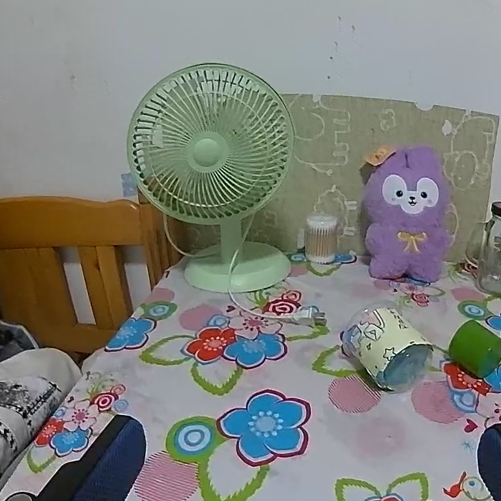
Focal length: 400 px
1. Suppose the robot picks up the small swab jar at x=320, y=239, then the green desk fan at x=211, y=170. Which way does its hand move between the picks, right or left?
Left.
2. Suppose the pale patterned cup at x=386, y=348 slid a tiny bit right within the picture. Would its on-screen distance from the green desk fan at x=211, y=170 grow?
Yes.
3. If the small green cup at x=475, y=348 were turned to face the small swab jar at x=320, y=239, would it be facing to the left or right in the photo?
Left.
4. If the pale patterned cup at x=386, y=348 slid steadily leftward across the picture while the small green cup at x=475, y=348 stayed put, would their side-to-side gap shrink at first?
No.
5. Which is nearer to bumping into the top border of the picture: the small green cup at x=475, y=348 or the green desk fan at x=211, y=170?
The green desk fan.
